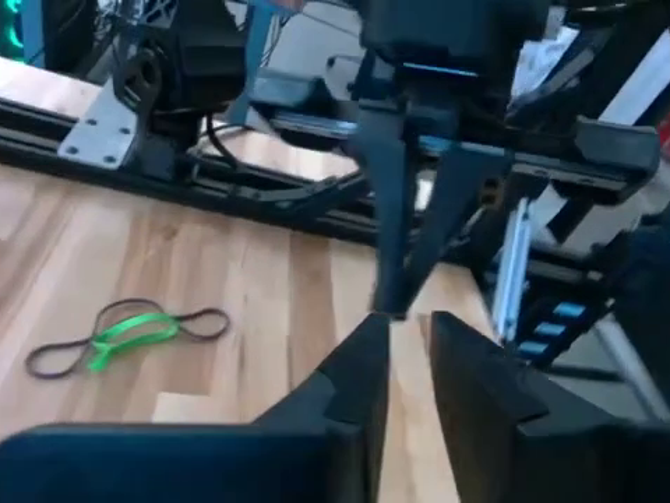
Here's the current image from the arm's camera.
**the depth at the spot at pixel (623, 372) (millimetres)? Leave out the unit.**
1899

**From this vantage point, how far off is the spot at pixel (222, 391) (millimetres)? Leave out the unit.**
328

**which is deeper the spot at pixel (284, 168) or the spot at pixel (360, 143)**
spot at pixel (284, 168)

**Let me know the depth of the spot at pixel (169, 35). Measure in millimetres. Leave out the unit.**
354

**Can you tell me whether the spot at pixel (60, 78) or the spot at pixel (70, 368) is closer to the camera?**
spot at pixel (70, 368)

